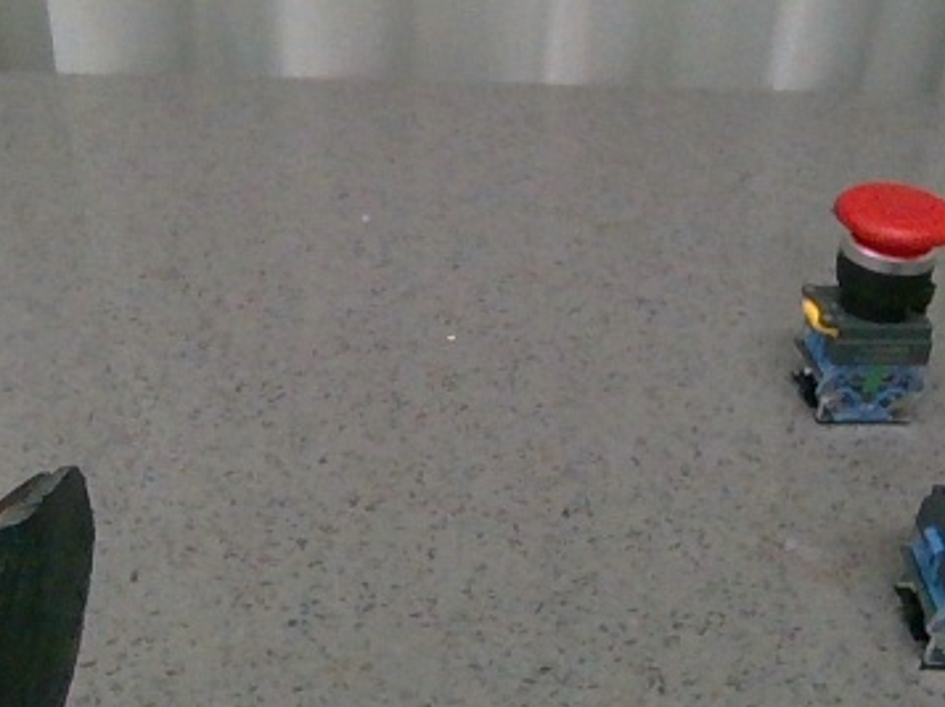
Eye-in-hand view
Hey, is the red button at (x=898, y=221) within 20 in of your fingertips right now? Write 1 for yes and 0 for no.

1

